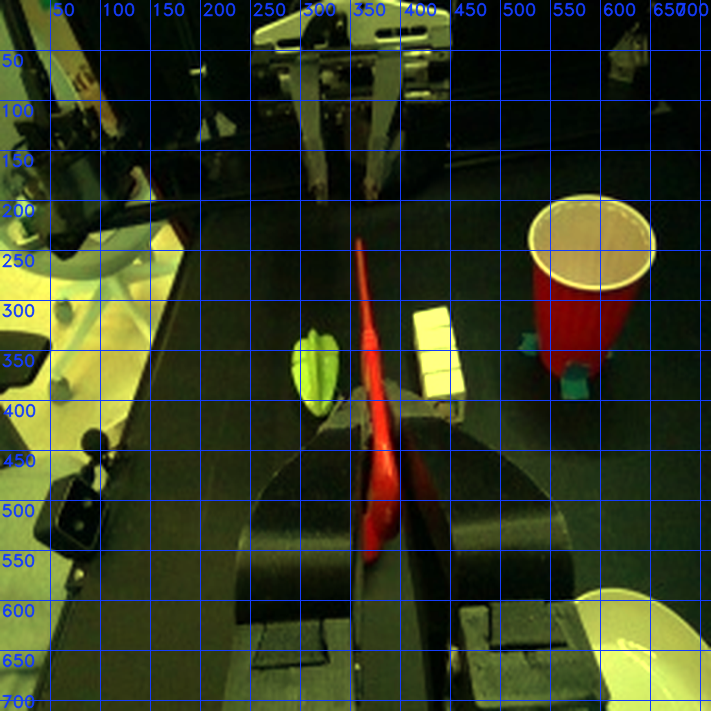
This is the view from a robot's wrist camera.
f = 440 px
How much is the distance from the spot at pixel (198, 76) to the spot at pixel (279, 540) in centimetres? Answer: The distance is about 85.0 centimeters.
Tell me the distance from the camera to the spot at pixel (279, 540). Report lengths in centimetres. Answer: 7.4 centimeters from the camera.
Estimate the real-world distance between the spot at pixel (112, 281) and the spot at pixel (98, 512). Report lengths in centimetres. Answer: Roughly 144.3 centimeters.
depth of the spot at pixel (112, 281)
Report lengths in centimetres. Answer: Roughly 165.3 centimeters from the viewpoint.
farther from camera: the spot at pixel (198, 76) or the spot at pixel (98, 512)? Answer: The spot at pixel (198, 76) is deeper.
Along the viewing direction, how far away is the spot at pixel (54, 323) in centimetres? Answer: 188.6 centimeters from the camera.
